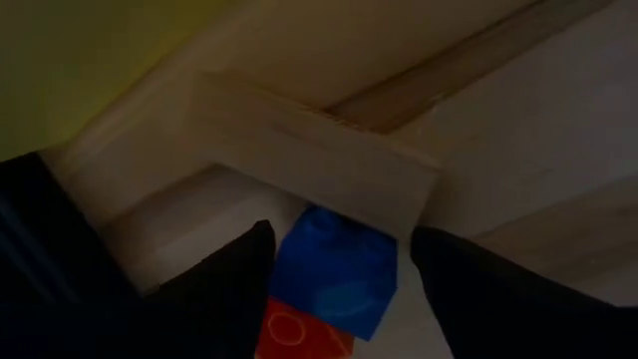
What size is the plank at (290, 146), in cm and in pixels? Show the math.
Real size: about 7.5 cm
Edge pixels: (193, 107), (425, 201)
Size in pixels = sqrt((425 - 193)^2 + (201 - 107)^2) = 250 px
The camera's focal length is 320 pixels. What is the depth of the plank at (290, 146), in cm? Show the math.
Depth = focal length * real size / size in pixels = 320 * 7.5 / 250 = 9.6 cm
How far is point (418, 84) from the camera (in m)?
0.093
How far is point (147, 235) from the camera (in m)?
0.133
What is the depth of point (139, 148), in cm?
12.1
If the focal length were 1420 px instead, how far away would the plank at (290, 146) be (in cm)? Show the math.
Depth = focal length * real size / size in pixels = 1420 * 7.5 / 250 = 42.6 cm
